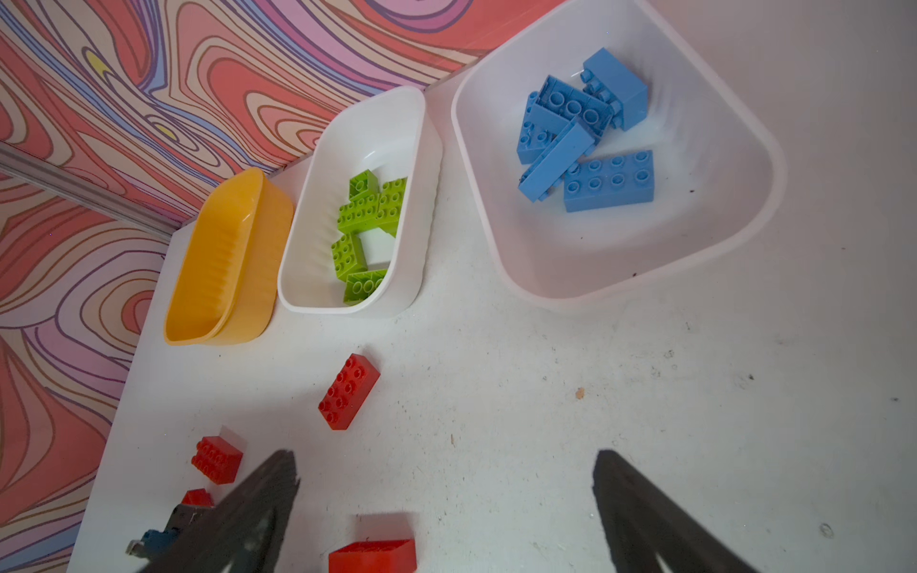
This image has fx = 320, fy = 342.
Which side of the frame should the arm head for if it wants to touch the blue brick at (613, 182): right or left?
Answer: right
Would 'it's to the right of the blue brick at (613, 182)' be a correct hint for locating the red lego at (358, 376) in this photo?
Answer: no
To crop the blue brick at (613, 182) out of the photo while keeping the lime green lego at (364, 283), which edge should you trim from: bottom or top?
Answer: top
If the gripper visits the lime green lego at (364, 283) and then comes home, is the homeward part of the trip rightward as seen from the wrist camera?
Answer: yes
